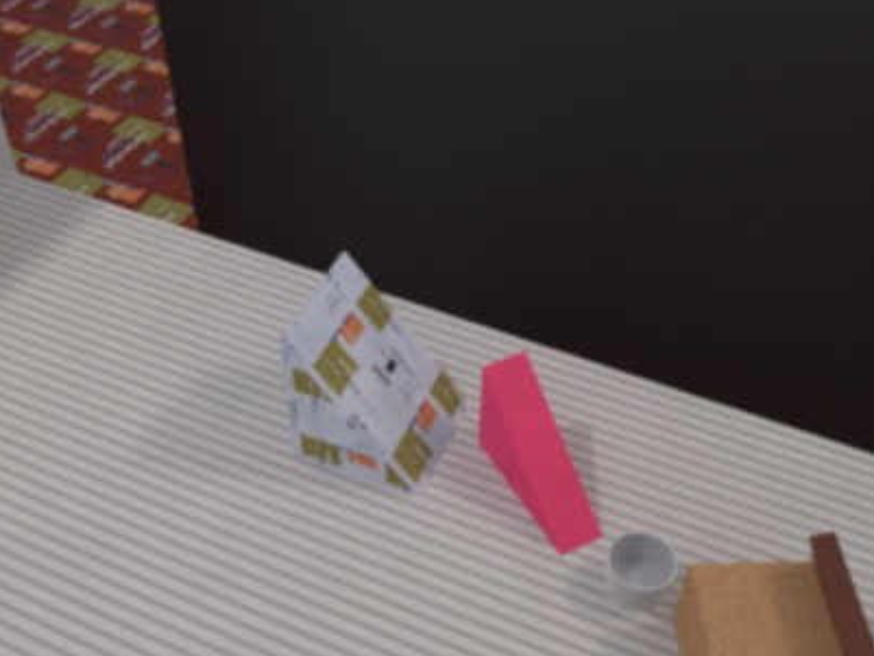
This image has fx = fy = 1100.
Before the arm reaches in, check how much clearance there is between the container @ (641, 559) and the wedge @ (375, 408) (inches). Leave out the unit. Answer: 7
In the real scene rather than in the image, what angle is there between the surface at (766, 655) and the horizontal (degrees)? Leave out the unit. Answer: 0
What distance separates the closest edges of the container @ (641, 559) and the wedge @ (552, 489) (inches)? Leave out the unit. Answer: 1
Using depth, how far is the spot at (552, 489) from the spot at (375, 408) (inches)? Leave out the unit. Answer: 7
